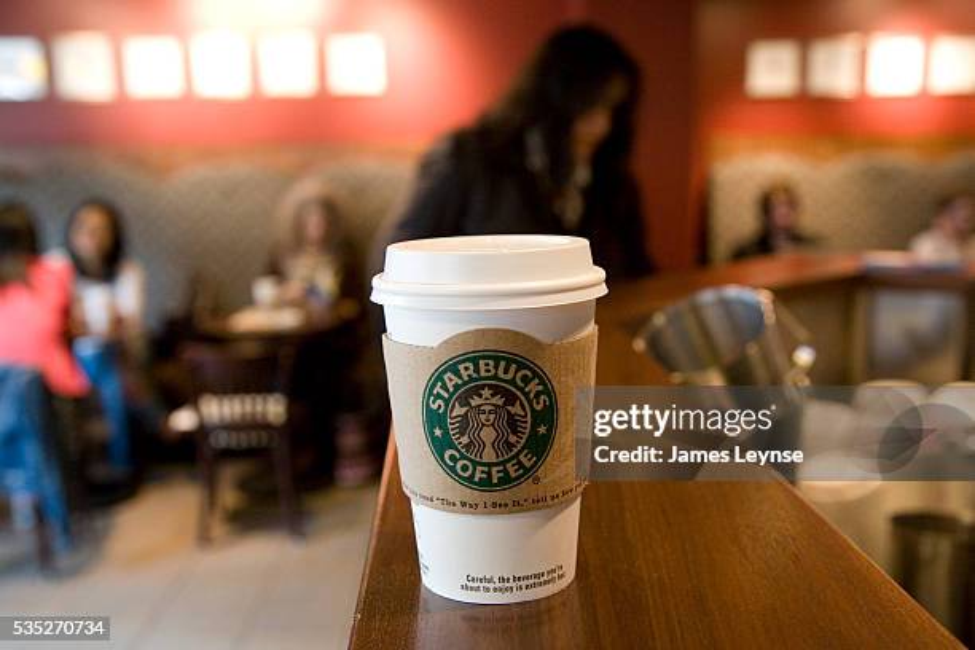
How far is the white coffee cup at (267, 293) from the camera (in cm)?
482.8
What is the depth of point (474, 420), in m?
0.70
